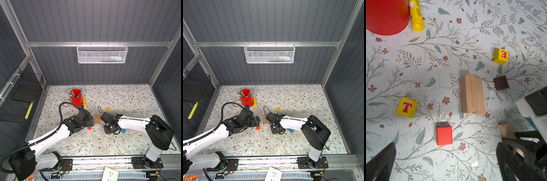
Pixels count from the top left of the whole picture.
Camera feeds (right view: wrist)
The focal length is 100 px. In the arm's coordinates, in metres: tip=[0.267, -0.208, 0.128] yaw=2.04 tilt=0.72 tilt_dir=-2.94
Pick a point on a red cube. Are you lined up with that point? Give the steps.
Red cube: pixel (444, 136)
Spot straight below the gripper: (431, 131)
Offset right in the picture ≈ 0.023 m
Offset up in the picture ≈ -0.007 m
Picture right, in the arm's axes = (cos(yaw), sin(yaw)) = (cos(2.04), sin(2.04)) = (-0.452, 0.892)
Picture up, in the arm's axes = (-sin(yaw), cos(yaw)) = (-0.892, -0.452)
Move = offset right × picture right + offset up × picture up = 0.023 × (-0.452, 0.892) + (-0.007) × (-0.892, -0.452) = (-0.004, 0.024) m
New position = tip + move = (0.267, -0.208) + (-0.004, 0.024) = (0.263, -0.184) m
Length of the move = √((-0.004)² + 0.024²) = 0.024 m
Lined up (within 0.02 m)? 0.024 ≥ 0.02, so no
